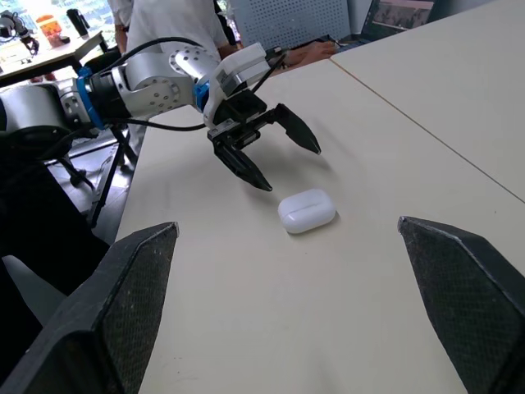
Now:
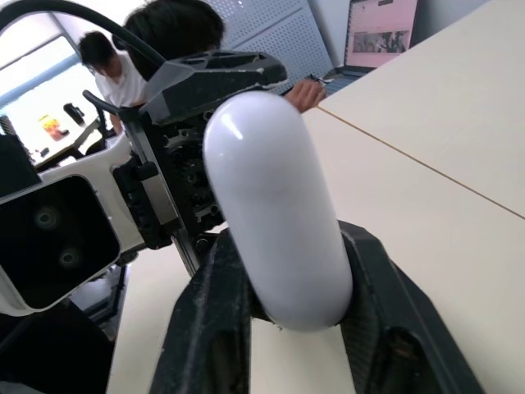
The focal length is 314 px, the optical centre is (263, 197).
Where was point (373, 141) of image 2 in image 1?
[369, 95]
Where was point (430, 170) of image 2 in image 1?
[409, 122]
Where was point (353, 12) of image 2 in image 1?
out of view
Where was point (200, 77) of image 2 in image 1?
moved
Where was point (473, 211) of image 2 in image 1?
[433, 155]
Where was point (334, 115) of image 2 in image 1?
[341, 69]
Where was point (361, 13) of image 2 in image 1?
out of view
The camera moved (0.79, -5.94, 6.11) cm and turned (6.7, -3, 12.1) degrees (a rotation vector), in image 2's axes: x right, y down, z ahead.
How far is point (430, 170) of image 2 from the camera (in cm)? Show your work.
In image 1: (409, 122)
Lens distortion: small
Without the rotation = (409, 122) rotated by (-6.7, 3, -12.1) degrees = (410, 128)
Disparity in y = 128 - 170 = -42 px
Pixels from centre = 128 - 197 = -69 px
Depth = (focal length × move down - pixels from centre × move ahead) / disparity = (314 × (-5.94) - (-69) × 6.11) / (-42) = (-1865.16 - (-421.59)) / (-42) = -1443.57 / (-42) = 34.4 cm
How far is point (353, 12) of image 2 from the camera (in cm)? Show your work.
In image 1: out of view, so can't triangulate
Depth by eye ≈ 97.0 cm
